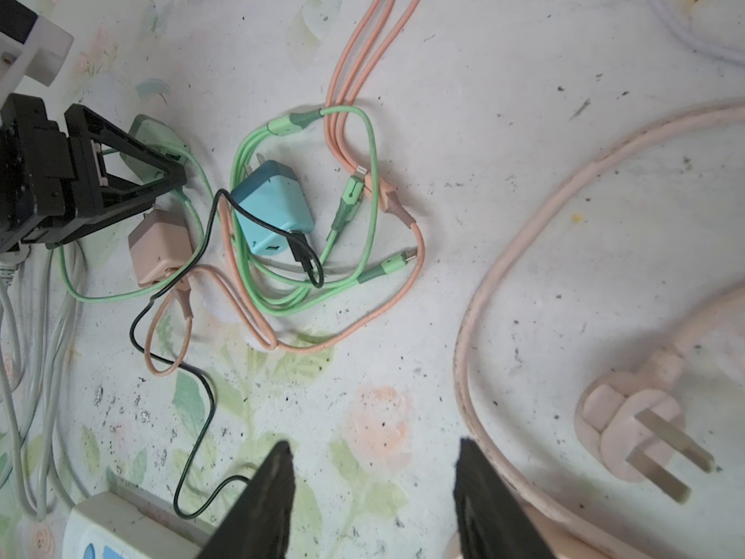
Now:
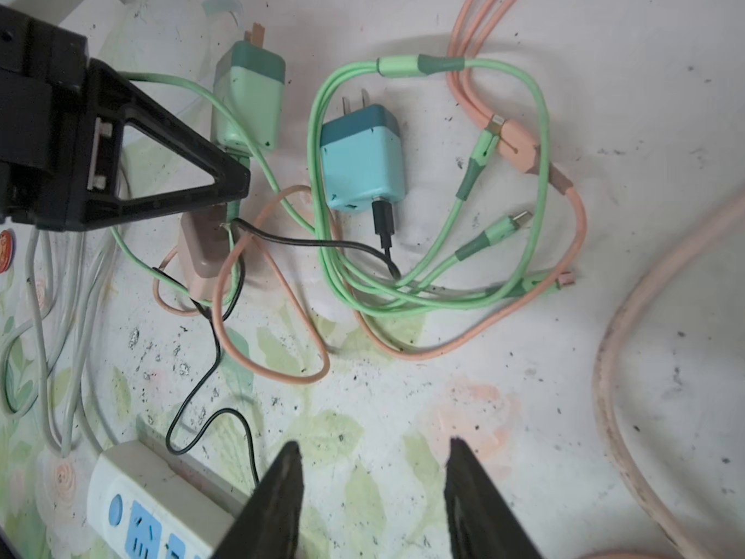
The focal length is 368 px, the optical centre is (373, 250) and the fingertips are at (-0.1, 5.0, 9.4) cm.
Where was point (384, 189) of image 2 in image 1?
[292, 223]
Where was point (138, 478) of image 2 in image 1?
[108, 524]
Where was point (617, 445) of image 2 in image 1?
[470, 418]
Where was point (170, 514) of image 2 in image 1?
[138, 552]
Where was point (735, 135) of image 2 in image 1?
[532, 163]
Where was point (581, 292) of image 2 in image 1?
[446, 299]
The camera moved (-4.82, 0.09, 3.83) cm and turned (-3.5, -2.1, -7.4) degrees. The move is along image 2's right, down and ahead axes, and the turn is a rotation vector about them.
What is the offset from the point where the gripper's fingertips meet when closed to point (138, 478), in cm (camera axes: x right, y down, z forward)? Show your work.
Match in image 1: (108, 524)
Lens distortion: small
Corrected for the turn = (108, 524) rotated by (3.5, 2.1, 7.4) degrees = (108, 452)
Parallax in x = 108 − 138 = -30 px
Pixels from centre = 108 − 373 = -265 px
Depth = (focal length × move right − pixels from centre × move ahead) ÷ parallax = (368 × (-4.82) − (-265) × 3.83) ÷ (-30) = (-1773.76 − (-1014.95)) ÷ (-30) = -758.81 ÷ (-30) = 25.3 cm
Right of the camera ≈ -16.2 cm
Down from the camera ≈ 14.6 cm
Offset = (right, down, depth) − fingertips = (-16.2, 14.6, 25.3) − (-0.1, 5.0, 9.4) = (-16.1, 9.6, 15.9) cm
If I closed now, would that point be between the fingertips? no
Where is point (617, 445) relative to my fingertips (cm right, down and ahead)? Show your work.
Match in image 1: (470, 418)
Lens distortion: small
Corrected for the turn = (470, 418) rotated by (3.5, 2.1, 7.4) degrees = (461, 405)
Parallax in x = 461 − 617 = -156 px
Pixels from centre = 461 − 373 = 88 px
Depth = (focal length × move right − pixels from centre × move ahead) ÷ parallax = (368 × (-4.82) − 88 × 3.83) ÷ (-156) = (-1773.76 − 337.04) ÷ (-156) = -2110.8 ÷ (-156) = 13.5 cm
Right of the camera ≈ 9.0 cm
Down from the camera ≈ 6.7 cm
Offset = (right, down, depth) − fingertips = (9.0, 6.7, 13.5) − (-0.1, 5.0, 9.4) = (9.1, 1.7, 4.1) cm
If I closed now, would that point be between the fingertips? no
